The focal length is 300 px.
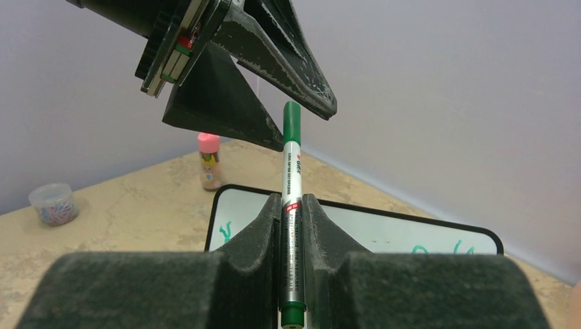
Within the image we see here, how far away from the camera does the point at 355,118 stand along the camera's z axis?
0.700 meters

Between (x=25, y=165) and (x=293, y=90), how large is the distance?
64.7cm

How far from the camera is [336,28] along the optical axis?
0.656m

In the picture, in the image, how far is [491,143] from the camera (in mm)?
519

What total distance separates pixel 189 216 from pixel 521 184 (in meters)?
0.600

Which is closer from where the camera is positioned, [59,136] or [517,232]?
[517,232]

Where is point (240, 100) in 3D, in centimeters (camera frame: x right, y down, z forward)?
(-3.6, -4.5, 19.3)

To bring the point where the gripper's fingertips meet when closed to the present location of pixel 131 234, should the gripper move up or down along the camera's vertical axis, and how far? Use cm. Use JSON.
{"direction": "down", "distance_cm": 9.9}

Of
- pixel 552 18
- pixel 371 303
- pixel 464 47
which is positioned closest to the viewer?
pixel 371 303

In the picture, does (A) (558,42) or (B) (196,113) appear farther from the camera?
(A) (558,42)

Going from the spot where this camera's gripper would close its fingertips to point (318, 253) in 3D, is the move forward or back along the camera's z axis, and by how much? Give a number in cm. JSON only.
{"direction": "back", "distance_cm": 7.4}

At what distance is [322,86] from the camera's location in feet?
0.553

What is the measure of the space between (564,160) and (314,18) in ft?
1.807

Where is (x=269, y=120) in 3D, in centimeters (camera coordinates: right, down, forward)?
(-1.8, -3.3, 20.4)

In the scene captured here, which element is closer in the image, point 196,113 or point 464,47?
point 196,113

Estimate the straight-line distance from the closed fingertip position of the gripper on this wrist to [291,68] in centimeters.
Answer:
6.7

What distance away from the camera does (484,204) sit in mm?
563

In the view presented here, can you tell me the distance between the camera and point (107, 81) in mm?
603

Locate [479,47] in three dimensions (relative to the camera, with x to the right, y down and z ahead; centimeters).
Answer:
(30.1, -19.9, 48.2)

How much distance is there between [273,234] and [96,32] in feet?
2.144

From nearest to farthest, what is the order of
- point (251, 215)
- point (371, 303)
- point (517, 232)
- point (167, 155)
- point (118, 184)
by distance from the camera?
point (371, 303) < point (251, 215) < point (517, 232) < point (118, 184) < point (167, 155)

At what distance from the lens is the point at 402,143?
0.639 m

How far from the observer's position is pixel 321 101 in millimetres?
165

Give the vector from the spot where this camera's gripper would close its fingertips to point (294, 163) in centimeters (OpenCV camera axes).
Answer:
(0.1, -1.8, 1.2)

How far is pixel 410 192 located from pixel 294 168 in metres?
0.569

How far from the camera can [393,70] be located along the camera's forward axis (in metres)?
0.597
